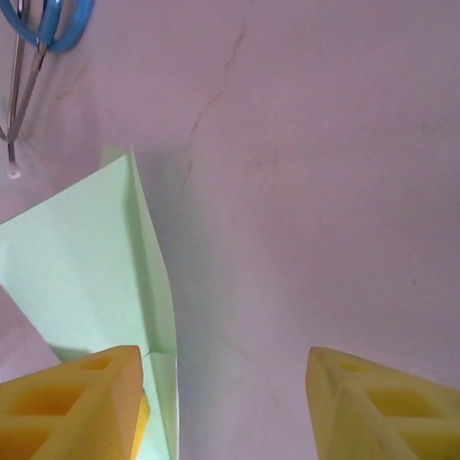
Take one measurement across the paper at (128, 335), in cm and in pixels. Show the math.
Physical size ≈ 12.4 cm
Edge pixels: (51, 199), (177, 422)
Size in pixels = √((177 - 51)² + (422 - 199)²) = 256 px
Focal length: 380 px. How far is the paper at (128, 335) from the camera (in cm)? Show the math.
Distance from the camera = focal length · physical size / size in pixels = 380 · 12.4 / 256 = 18.4 cm
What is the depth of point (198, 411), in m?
0.226
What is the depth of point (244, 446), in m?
0.202
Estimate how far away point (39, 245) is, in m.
0.165
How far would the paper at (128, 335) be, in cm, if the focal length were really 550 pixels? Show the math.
Distance from the camera = focal length · physical size / size in pixels = 550 · 12.4 / 256 = 26.6 cm
